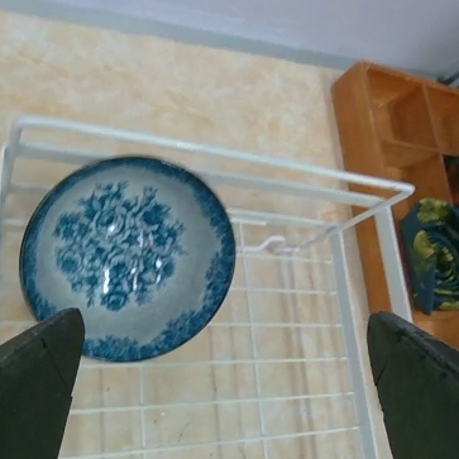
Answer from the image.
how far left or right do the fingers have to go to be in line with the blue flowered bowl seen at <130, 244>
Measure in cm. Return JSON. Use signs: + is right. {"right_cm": -6.0}
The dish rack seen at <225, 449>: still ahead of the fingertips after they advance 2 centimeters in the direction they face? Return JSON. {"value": true}
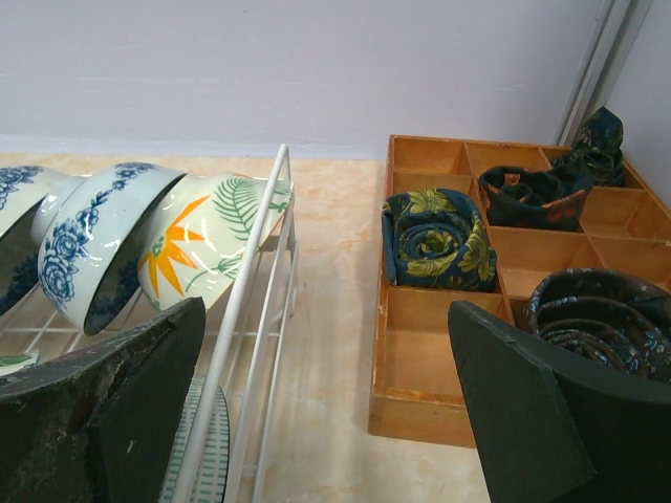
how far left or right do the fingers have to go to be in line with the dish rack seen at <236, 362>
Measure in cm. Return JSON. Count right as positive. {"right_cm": -6.9}
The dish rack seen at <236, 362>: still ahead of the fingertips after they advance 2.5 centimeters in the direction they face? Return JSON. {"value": true}
